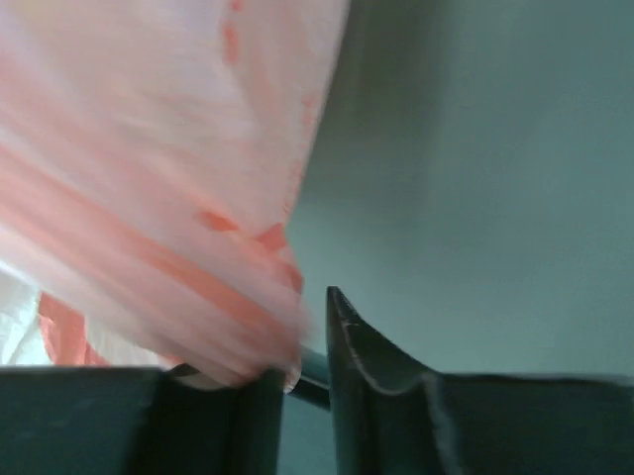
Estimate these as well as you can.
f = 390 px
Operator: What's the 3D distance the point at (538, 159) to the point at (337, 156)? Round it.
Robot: 4 in
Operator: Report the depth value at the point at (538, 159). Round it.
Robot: 6 in
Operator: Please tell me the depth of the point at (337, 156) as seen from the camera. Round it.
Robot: 8 in
